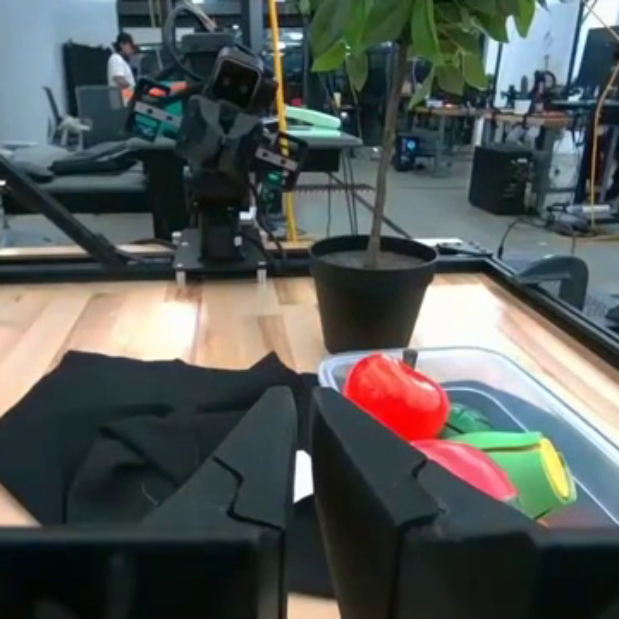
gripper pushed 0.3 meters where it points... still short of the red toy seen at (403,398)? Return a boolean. False
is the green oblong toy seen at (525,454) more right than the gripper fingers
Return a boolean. True
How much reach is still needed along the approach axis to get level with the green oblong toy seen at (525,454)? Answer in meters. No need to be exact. Roughly 0.13 meters
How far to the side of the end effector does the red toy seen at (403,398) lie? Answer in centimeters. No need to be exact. Right: 6 centimeters
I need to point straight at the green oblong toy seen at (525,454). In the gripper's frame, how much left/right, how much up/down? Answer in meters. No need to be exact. Right: 0.12 meters, then down: 0.10 meters
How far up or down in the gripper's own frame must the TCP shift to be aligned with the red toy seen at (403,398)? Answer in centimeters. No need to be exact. Down: 8 centimeters
